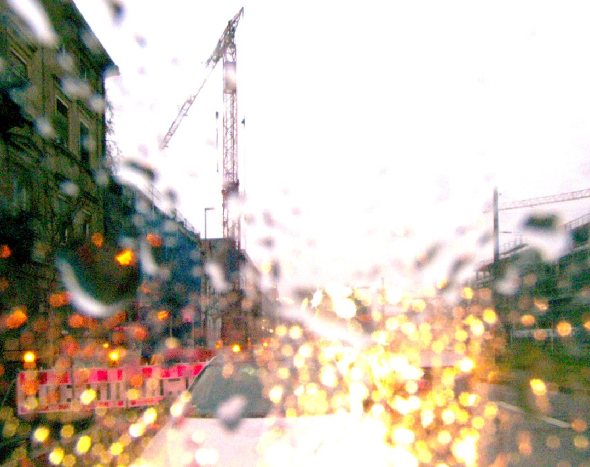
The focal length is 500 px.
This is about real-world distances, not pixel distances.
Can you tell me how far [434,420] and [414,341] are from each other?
5.40 ft

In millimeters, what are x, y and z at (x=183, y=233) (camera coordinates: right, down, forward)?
(-7479, 266, 34159)

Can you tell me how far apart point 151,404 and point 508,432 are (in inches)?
294

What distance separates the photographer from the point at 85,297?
21625 millimetres

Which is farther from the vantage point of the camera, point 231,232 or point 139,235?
point 231,232

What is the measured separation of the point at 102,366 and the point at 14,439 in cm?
928

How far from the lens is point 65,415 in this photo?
998 centimetres

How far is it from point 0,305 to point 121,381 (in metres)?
7.33

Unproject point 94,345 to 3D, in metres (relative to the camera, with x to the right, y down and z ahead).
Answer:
(-9.06, 5.10, 22.02)

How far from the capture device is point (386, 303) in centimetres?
6695

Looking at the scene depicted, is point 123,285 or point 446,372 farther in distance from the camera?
point 123,285

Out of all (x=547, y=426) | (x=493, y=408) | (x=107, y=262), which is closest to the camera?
(x=547, y=426)

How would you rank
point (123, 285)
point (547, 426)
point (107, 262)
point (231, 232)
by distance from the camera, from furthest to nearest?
point (231, 232)
point (123, 285)
point (107, 262)
point (547, 426)

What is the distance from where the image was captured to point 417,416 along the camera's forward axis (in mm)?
9662

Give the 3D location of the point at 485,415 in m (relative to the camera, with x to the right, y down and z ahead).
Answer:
(3.77, 3.58, 9.27)

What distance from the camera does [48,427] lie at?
9645 mm

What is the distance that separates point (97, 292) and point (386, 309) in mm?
44627

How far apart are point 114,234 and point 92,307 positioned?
3.75 metres

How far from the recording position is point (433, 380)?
32.4 feet

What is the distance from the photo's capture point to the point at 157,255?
2760cm

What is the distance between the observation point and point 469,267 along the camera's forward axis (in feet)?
107

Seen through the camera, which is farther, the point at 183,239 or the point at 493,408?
the point at 183,239

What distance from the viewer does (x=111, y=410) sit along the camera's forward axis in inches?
409
